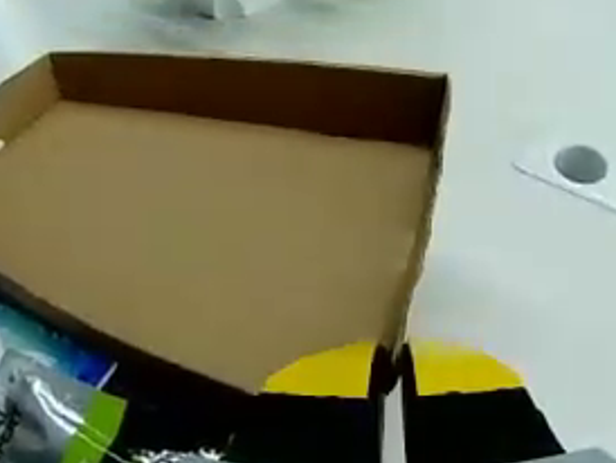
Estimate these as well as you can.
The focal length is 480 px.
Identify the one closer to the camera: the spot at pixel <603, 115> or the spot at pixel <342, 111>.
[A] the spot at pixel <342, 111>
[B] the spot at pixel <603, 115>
[A]
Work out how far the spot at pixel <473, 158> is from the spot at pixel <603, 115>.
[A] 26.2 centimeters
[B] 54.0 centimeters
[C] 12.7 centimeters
[C]
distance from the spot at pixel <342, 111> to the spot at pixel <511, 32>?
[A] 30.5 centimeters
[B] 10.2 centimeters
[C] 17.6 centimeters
[A]
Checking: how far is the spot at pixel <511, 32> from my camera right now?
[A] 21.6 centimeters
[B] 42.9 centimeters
[B]
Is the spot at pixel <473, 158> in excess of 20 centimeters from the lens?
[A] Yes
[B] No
[A]
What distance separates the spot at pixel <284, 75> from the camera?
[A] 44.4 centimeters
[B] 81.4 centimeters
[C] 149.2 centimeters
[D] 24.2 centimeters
[D]
